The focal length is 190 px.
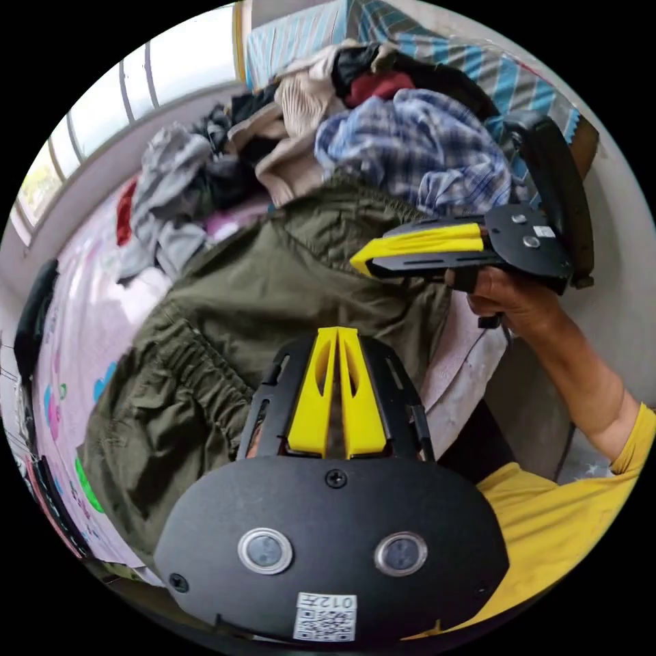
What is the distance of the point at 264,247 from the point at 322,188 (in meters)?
0.128

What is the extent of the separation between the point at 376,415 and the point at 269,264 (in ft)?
0.676

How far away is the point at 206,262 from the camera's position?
0.699 ft

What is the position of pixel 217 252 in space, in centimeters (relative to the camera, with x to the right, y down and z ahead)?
(-15.2, -11.0, 21.9)

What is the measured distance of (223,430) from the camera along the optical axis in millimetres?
134

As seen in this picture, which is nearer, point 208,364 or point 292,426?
point 292,426

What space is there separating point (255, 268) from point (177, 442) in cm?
21.0

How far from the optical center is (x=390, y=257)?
127 millimetres

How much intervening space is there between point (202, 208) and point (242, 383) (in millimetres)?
392

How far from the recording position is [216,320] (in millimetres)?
184

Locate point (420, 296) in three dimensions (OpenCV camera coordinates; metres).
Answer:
(0.106, -0.044, 0.210)

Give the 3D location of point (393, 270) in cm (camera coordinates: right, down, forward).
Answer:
(4.4, -4.4, 12.5)

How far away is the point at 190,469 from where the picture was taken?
128 millimetres

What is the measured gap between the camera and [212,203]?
304mm

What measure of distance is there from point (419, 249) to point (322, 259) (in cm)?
13.4

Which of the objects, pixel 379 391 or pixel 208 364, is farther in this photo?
pixel 208 364

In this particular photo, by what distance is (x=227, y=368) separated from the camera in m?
0.158

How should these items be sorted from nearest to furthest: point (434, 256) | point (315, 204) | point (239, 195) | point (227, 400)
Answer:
point (434, 256)
point (227, 400)
point (315, 204)
point (239, 195)

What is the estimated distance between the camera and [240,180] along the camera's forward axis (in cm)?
28.2

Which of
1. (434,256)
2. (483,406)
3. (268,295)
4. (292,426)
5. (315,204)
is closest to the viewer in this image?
(292,426)

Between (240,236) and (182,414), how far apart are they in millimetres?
232

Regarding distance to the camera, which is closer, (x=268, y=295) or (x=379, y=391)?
(x=379, y=391)

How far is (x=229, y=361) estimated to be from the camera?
17.3 centimetres
